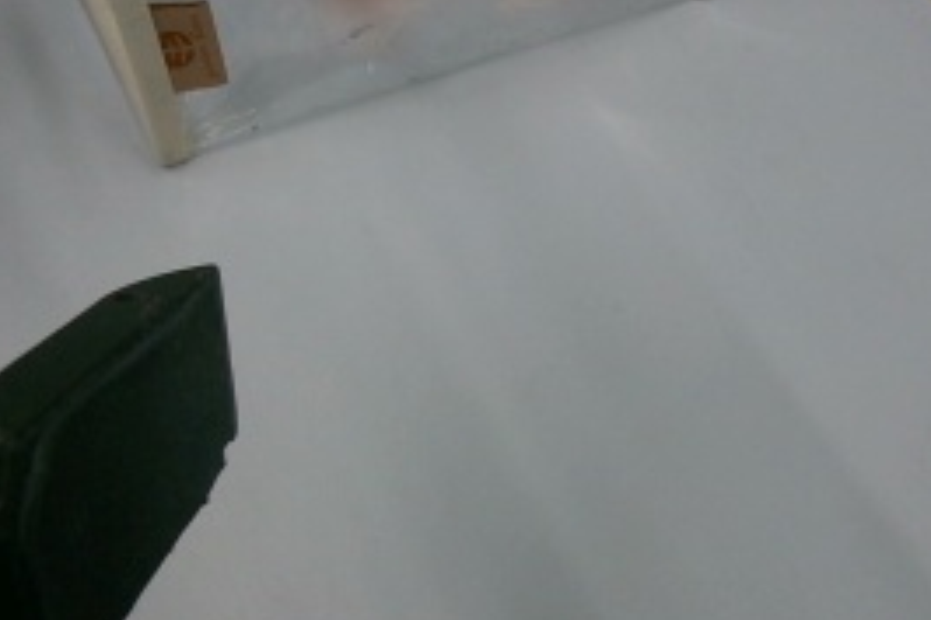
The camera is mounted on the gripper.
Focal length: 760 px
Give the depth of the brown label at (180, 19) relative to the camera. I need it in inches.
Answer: roughly 9.4 in
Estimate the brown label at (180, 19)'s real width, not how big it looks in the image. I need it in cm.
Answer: roughly 1.8 cm
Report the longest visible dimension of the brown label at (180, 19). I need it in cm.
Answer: roughly 2.8 cm
